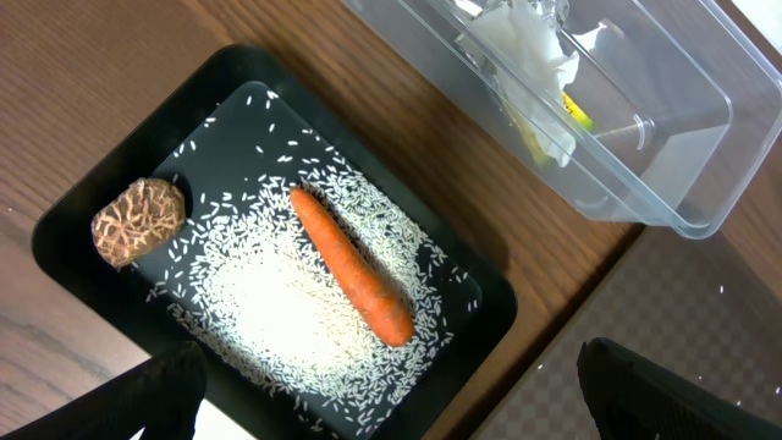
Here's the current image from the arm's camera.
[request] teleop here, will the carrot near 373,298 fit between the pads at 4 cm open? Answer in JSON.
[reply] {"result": true}
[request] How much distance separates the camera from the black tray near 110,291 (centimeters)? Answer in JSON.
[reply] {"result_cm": 26.5}
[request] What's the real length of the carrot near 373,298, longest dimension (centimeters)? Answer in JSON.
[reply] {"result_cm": 13.5}
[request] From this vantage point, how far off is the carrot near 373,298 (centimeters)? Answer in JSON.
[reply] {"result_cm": 27.7}
